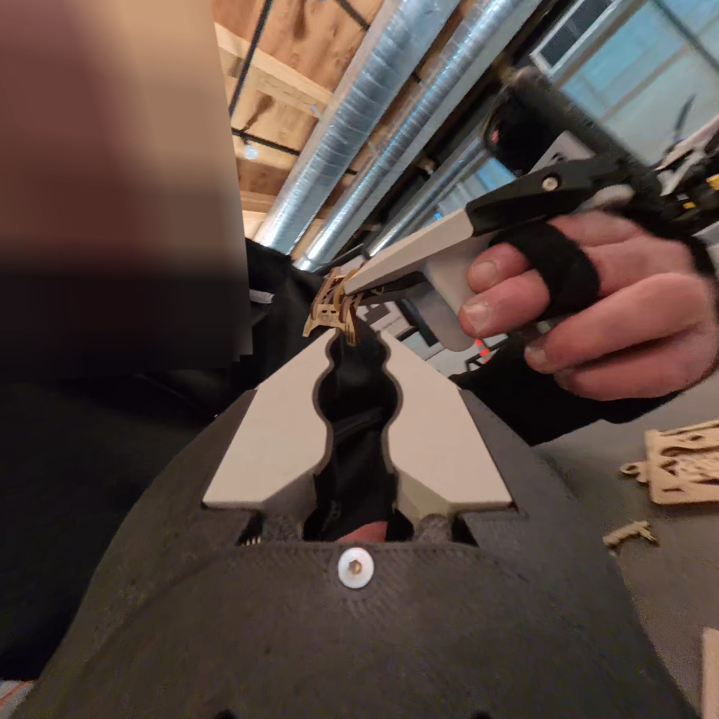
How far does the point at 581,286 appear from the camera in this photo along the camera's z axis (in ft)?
0.402

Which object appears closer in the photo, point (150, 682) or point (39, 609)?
point (150, 682)

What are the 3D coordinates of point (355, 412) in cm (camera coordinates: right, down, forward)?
(-0.5, 5.8, 32.8)

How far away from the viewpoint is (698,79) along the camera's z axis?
321.4 centimetres

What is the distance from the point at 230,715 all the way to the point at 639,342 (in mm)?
160

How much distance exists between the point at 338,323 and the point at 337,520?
0.518 feet

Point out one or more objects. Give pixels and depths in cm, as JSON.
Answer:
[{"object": "wooden parts sheet", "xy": [685, 463], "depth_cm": 20.4}]

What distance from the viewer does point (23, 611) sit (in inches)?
6.11

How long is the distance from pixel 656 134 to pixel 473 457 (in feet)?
17.987

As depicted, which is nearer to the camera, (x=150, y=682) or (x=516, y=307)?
(x=150, y=682)

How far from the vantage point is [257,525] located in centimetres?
6.1

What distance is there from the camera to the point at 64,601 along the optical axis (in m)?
0.163

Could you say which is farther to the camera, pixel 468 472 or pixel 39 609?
pixel 39 609

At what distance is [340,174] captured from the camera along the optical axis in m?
3.019

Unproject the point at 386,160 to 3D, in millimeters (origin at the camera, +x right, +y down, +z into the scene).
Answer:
(283, -2101, 3191)

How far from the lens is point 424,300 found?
175 millimetres

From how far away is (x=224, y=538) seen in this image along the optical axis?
5.7 cm

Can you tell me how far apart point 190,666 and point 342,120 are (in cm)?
322.5
